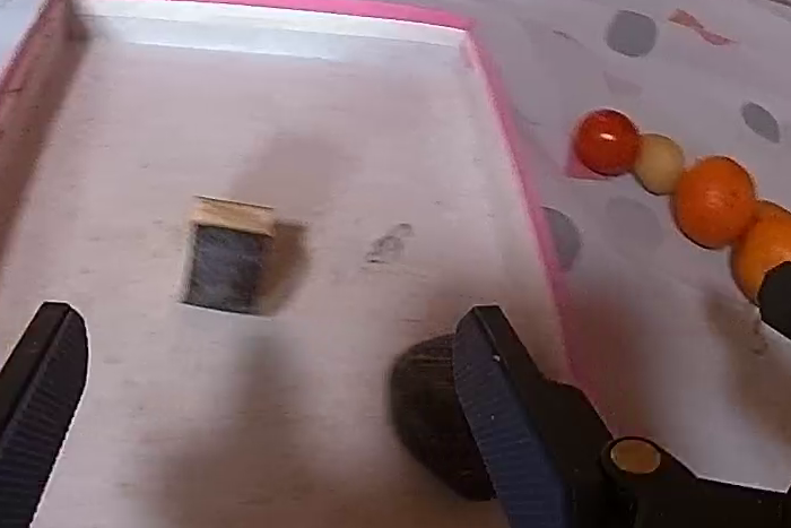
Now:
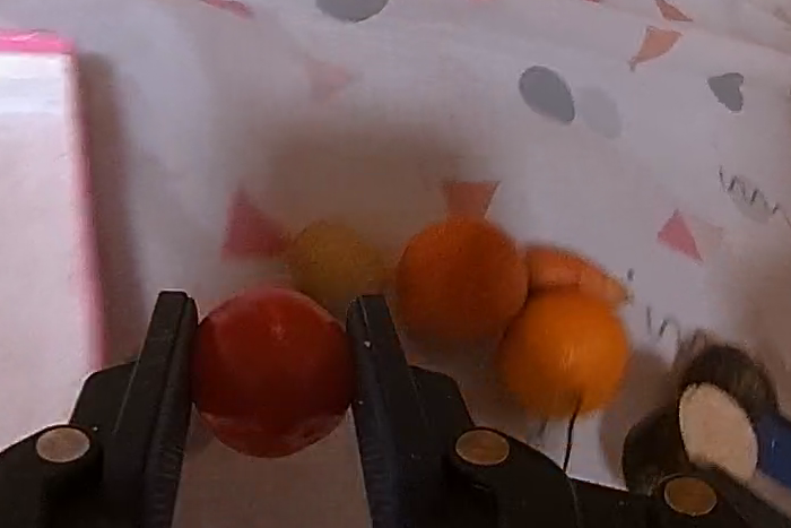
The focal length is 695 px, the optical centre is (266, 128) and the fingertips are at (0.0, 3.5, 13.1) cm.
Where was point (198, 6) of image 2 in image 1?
[536, 26]
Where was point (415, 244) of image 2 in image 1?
[690, 171]
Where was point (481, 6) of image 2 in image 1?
[718, 54]
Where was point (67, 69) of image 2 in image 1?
[477, 36]
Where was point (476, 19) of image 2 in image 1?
[712, 65]
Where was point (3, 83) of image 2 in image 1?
[419, 45]
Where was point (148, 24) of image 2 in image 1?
[508, 30]
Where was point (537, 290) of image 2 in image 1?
[759, 219]
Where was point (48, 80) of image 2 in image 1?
[452, 47]
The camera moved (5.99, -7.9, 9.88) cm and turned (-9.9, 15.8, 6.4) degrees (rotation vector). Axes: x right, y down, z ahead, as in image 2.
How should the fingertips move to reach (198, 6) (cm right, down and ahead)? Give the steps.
Same point in image 1: (536, 26)
Lens distortion: too large to triangulate
Depth by eye ≈ 25.4 cm
Right of the camera = (x - centre x) * depth / focal length = (198 - 266) * 25.4 / 695 = -2.5 cm
Down from the camera = (y - centre y) * depth / focal length = (6 - 128) * 25.4 / 695 = -4.5 cm
Offset = (right, down, depth) - fingertips = (-2.5, -4.5, 25.4) - (0.0, 3.5, 13.1) = (-2.5, -8.0, 12.3) cm
Would the fingertips close on that exact spot? no
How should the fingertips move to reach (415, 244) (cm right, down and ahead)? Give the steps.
Same point in image 1: (690, 171)
Lens distortion: large, but it has little effect on this depth
Corrected for the turn = (690, 171) rotated by (9.9, -15.8, -6.4) degrees = (458, 19)
Shift in y = 19 - 244 = -225 px
Pixels from centre = 19 - 128 = -109 px
Depth = (focal length * move down - pixels from centre * move ahead) / shift = (695 * (-7.9) - (-109) * 9.88) / (-225) = (-5490.5 - (-1076.92)) / (-225) = -4413.58 / (-225) = 19.6 cm
Right of the camera ≈ 4.3 cm
Down from the camera ≈ 3.4 cm
Offset = (right, down, depth) - fingertips = (4.3, 3.4, 19.6) - (0.0, 3.5, 13.1) = (4.3, -0.1, 6.5) cm
Would the fingertips close on that exact spot? no
